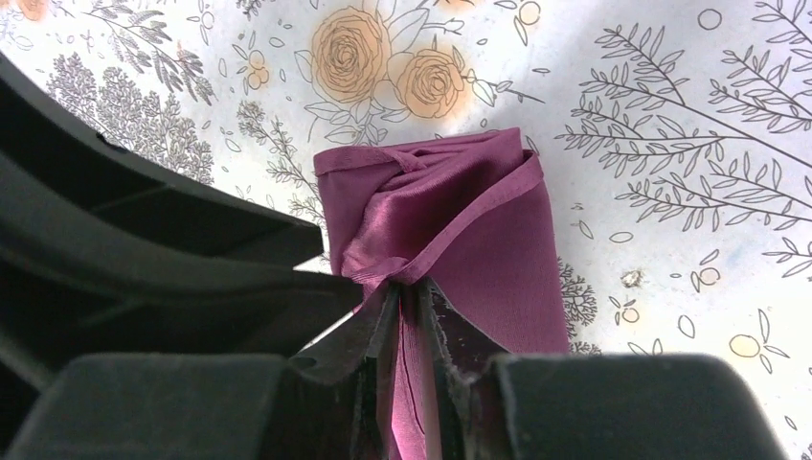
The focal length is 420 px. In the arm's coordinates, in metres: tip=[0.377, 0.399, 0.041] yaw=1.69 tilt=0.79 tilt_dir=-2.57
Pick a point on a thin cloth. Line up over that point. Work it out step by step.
Thin cloth: pixel (438, 213)
Spot straight below the gripper: (407, 285)
Offset right in the picture ≈ 0.008 m
Offset up in the picture ≈ 0.026 m
Picture right, in the arm's axes = (cos(yaw), sin(yaw)) = (cos(1.69), sin(1.69)) = (-0.119, 0.993)
Picture up, in the arm's axes = (-sin(yaw), cos(yaw)) = (-0.993, -0.119)
Move = offset right × picture right + offset up × picture up = 0.008 × (-0.119, 0.993) + 0.026 × (-0.993, -0.119) = (-0.027, 0.005) m
New position = tip + move = (0.377, 0.399) + (-0.027, 0.005) = (0.350, 0.404) m
Distance to move = √((-0.027)² + 0.005²) = 0.027 m
Already lined up (within 0.02 m)? 0.027 ≥ 0.02, so no
